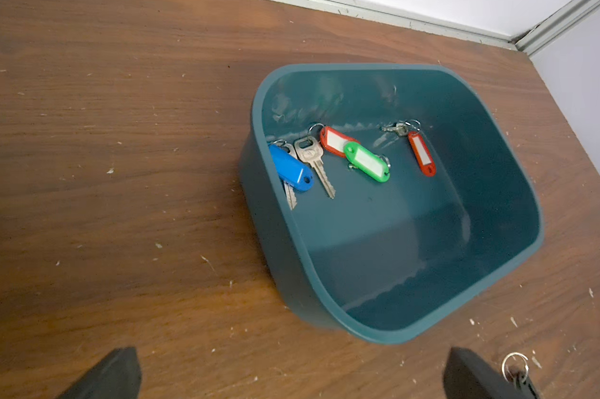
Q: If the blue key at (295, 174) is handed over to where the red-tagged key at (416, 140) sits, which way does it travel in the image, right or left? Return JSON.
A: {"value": "right"}
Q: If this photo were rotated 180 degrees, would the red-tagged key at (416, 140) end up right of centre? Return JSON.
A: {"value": "no"}
